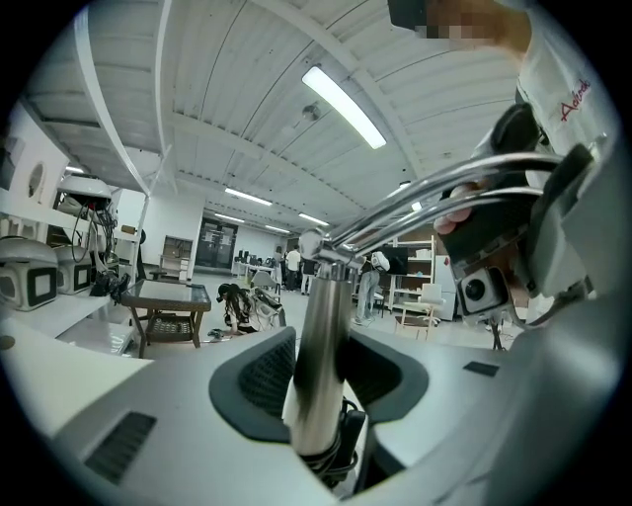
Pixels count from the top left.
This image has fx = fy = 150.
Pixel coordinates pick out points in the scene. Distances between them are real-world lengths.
* **distance pixel 294,154 to pixel 220,245:** 3.60 meters.
* **line length pixel 334,165 to pixel 201,342:** 3.26 meters.
* **viewer distance to pixel 294,154:** 2.34 meters.
* **pixel 327,157 or pixel 220,245 farther away:** Pixel 220,245.
* **distance from camera to pixel 201,342:** 1.21 meters.
